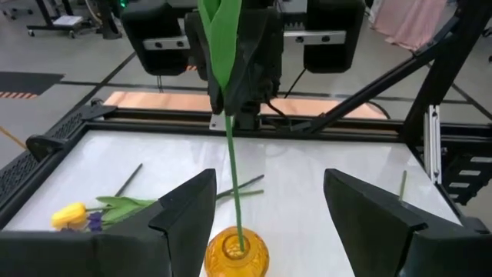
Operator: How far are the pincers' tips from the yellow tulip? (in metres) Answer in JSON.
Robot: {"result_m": 0.394}
